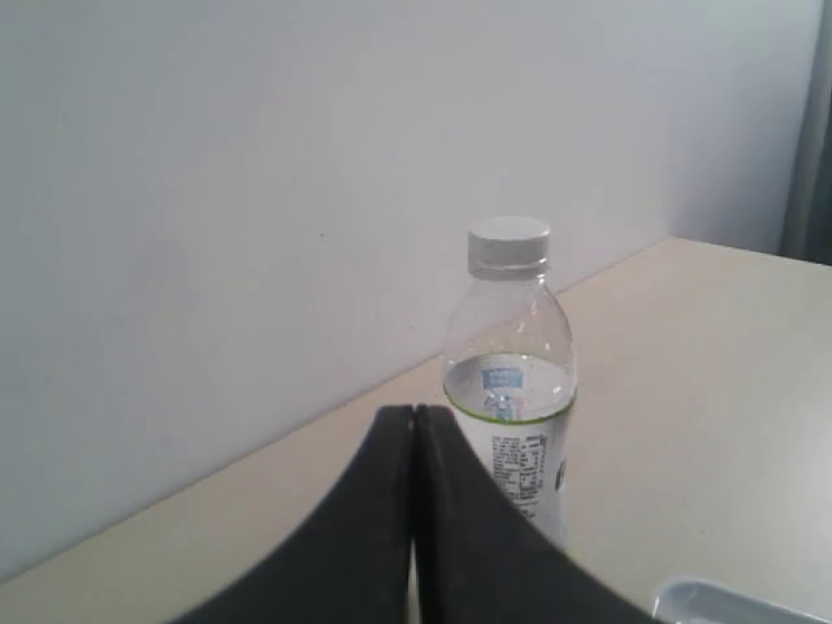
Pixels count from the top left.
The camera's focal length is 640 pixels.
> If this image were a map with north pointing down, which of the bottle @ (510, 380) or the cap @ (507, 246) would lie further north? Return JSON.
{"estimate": "the bottle"}
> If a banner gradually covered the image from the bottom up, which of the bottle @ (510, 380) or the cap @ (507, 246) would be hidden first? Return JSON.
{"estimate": "the bottle"}
